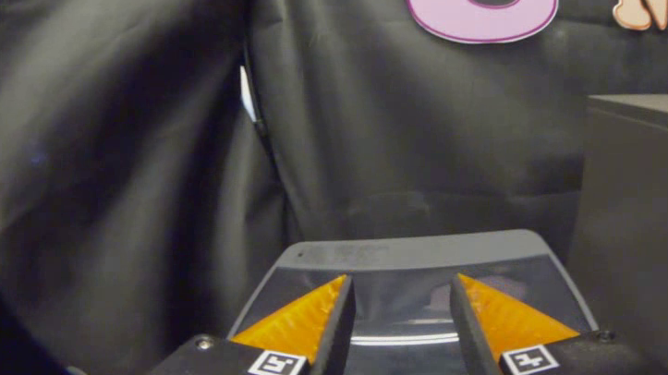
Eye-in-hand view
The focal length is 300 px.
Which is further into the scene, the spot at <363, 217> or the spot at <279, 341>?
the spot at <363, 217>

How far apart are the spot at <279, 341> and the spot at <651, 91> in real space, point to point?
68.6 centimetres

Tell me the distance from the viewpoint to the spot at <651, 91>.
29.7 centimetres

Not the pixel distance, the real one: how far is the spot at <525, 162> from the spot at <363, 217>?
32.6 centimetres

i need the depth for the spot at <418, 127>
48.9 centimetres

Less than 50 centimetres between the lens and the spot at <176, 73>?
yes

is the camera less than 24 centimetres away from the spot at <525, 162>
no

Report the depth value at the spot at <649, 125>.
13.4 centimetres

